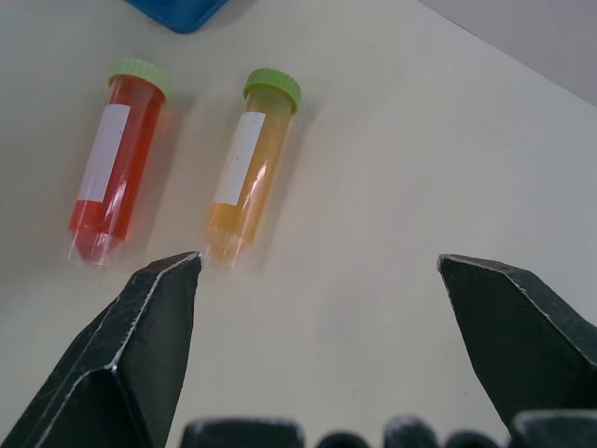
Input: distance camera the red tube at pixel column 112, row 159
Report lengths in meters. Answer in JSON.
Output: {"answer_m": 0.201}
Input: what is distance of the point at column 94, row 178 to the camera
Report lengths in meters. Answer in JSON.
Output: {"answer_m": 0.199}
Input: how about the point at column 446, row 265, is it farther than 0.05 meters from the camera
Answer in JSON.
Output: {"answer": true}
Input: Is the point at column 147, row 319 more than 0.03 meters from where the picture was taken? Answer in JSON.
Output: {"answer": true}
